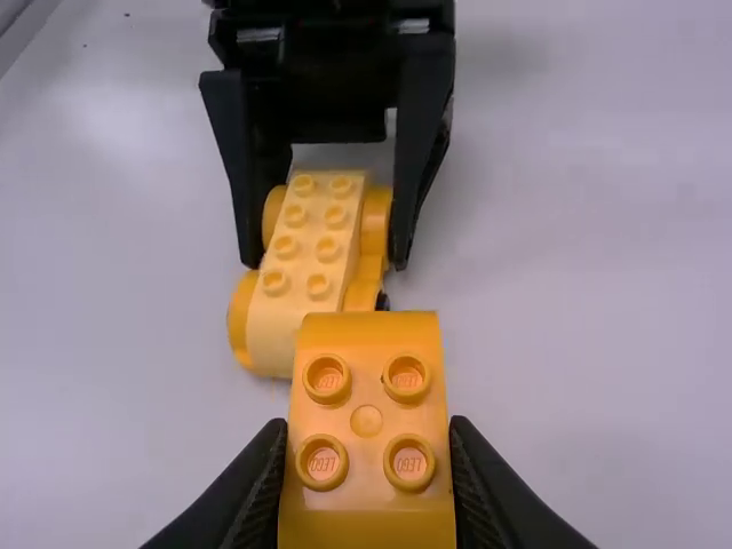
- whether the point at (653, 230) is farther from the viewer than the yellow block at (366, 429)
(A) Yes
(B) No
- (A) Yes
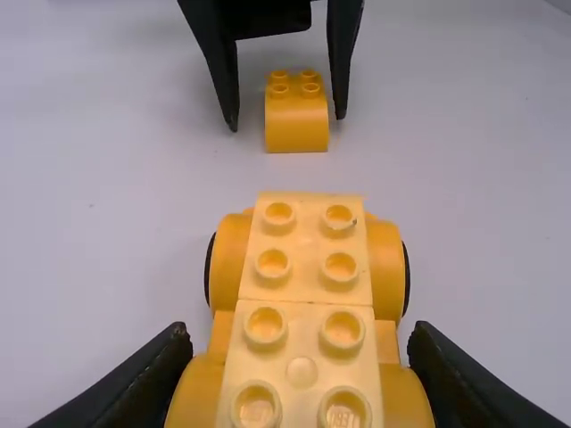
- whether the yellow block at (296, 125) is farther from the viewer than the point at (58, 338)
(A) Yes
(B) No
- (A) Yes
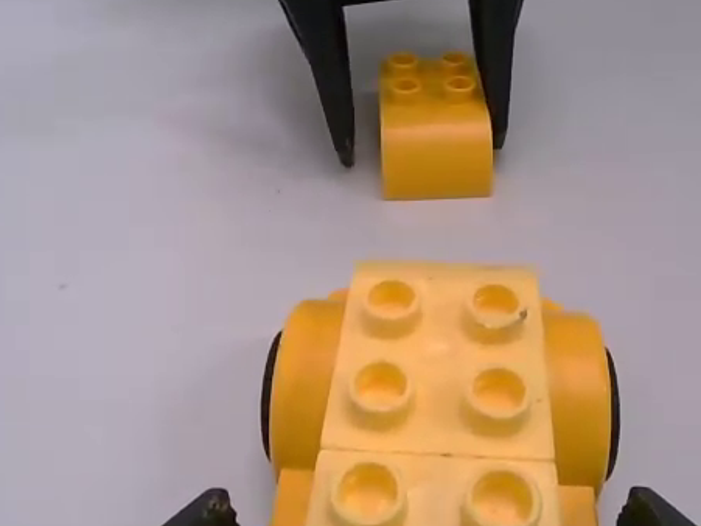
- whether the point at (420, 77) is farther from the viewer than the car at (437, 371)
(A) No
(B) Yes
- (B) Yes
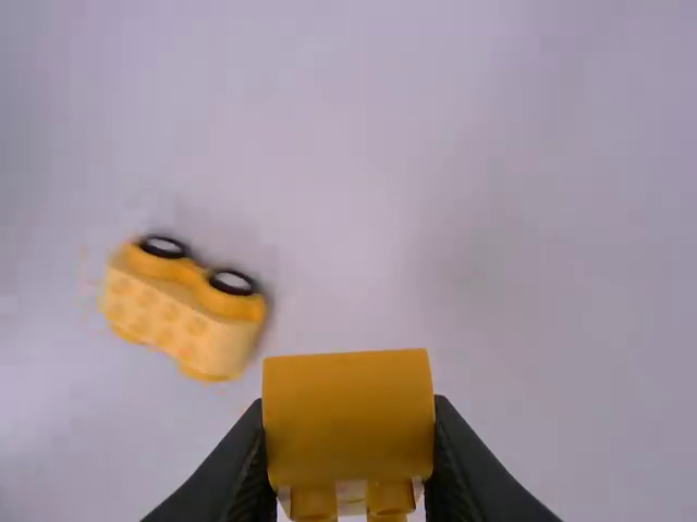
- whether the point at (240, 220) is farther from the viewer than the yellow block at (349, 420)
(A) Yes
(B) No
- (A) Yes
